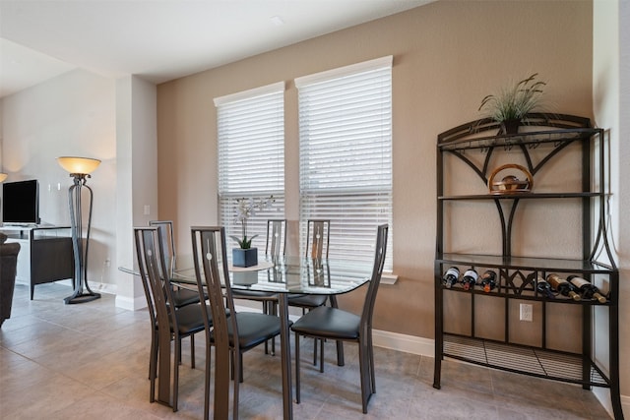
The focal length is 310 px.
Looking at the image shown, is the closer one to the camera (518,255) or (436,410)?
(436,410)

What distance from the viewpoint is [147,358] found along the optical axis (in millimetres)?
2490

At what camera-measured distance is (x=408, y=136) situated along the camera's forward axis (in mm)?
2594

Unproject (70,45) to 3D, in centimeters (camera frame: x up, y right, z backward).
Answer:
(166, -246, -311)

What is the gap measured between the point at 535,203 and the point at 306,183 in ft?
6.16

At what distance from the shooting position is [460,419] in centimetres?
176

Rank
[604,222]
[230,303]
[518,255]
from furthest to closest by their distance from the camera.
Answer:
[518,255] → [604,222] → [230,303]

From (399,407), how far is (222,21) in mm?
3266

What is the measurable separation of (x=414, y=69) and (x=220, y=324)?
2408 mm

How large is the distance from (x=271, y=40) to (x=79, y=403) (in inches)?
128

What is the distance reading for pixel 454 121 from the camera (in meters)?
2.42

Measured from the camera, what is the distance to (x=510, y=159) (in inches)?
88.4

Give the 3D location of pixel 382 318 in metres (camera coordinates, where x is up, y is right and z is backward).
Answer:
(-0.95, 0.59, -2.71)

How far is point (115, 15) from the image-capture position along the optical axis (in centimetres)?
262

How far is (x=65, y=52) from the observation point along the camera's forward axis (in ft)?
10.6

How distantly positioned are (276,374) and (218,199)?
2.06 meters

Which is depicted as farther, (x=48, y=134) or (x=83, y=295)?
(x=48, y=134)

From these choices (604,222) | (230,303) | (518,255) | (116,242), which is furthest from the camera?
(116,242)

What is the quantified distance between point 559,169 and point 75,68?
6107mm

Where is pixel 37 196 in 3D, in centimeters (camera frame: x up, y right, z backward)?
(21, -416, -463)

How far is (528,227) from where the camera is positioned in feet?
7.27

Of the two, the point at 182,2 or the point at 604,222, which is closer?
the point at 604,222

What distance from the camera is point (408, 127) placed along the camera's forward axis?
2592 mm
